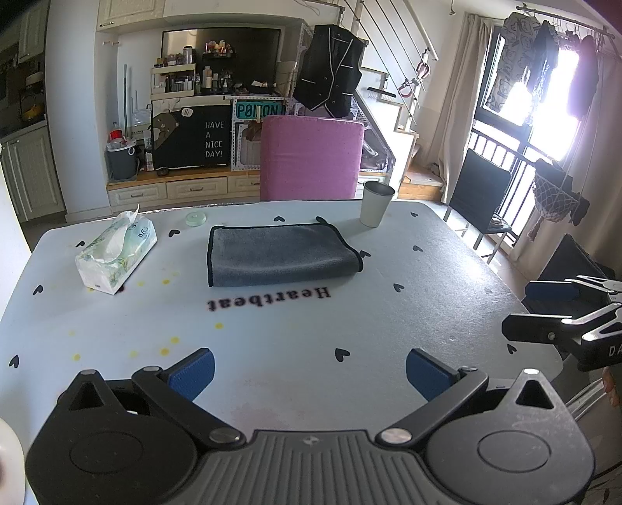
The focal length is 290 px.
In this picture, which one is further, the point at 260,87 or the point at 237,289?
the point at 260,87

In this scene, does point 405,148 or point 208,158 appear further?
point 405,148

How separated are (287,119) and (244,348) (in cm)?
173.8

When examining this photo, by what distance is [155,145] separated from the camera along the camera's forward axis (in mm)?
1768

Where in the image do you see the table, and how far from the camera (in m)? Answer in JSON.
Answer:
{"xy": [272, 342], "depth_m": 0.441}

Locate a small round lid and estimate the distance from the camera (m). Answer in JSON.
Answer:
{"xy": [195, 220], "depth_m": 0.634}

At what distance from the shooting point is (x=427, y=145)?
2.852 m

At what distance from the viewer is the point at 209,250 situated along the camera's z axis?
0.543 m

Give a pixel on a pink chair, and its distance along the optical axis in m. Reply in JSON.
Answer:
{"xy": [312, 157], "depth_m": 1.926}

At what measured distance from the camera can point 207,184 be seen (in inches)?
80.56

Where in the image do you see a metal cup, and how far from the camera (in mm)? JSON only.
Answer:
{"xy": [375, 203], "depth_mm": 683}

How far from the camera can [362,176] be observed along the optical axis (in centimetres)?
246.3

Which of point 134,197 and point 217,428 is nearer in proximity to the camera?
point 217,428

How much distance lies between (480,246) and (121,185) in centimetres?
295.3

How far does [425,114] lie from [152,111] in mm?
2642

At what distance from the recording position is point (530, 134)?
6.037 ft

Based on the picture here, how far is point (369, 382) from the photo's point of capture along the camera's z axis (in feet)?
1.345

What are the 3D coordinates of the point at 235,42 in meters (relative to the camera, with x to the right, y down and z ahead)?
(-0.590, -1.904, 1.649)

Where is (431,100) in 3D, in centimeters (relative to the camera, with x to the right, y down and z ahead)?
(129.4, -195.7, 245.3)

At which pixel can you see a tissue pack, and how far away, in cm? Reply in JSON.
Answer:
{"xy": [116, 256], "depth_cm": 43.7}

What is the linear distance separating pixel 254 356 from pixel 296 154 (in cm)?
176.2

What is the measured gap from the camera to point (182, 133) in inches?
70.01
